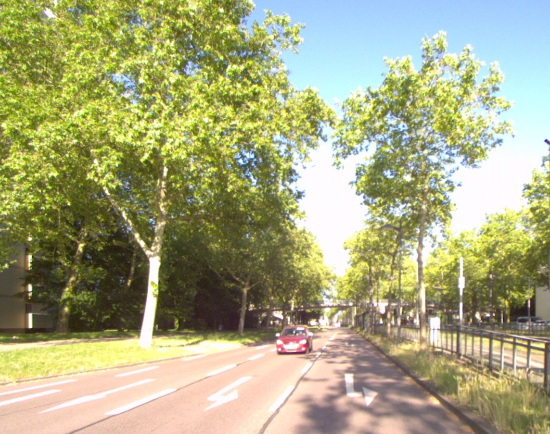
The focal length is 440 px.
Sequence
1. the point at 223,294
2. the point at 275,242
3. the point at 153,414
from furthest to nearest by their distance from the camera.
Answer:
the point at 223,294, the point at 275,242, the point at 153,414

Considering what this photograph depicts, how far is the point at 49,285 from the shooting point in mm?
38143

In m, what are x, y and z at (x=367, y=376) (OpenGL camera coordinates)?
(2.77, -4.67, -12.19)

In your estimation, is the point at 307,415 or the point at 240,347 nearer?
the point at 307,415

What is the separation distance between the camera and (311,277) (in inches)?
2173

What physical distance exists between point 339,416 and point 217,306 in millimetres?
48927

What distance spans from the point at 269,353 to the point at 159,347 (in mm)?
5640

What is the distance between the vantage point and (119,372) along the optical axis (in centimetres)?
1614

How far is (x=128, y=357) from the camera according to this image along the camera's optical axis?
19.2m

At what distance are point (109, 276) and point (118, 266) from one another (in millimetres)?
1208

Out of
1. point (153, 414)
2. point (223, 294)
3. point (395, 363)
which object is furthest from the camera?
point (223, 294)

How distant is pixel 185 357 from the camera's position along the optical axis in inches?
827

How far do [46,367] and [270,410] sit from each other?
1055cm

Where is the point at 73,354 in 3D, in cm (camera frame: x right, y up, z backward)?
(-810, -564, -1817)

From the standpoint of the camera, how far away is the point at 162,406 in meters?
9.05

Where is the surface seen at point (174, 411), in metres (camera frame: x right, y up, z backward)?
(-2.02, -3.87, -8.48)

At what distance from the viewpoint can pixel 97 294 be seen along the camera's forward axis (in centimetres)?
3865

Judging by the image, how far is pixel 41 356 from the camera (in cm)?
1718

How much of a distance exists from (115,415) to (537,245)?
38339 mm

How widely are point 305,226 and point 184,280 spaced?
50.4 feet

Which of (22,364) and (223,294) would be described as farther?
(223,294)

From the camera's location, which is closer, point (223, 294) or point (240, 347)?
point (240, 347)

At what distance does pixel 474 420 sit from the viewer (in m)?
5.60
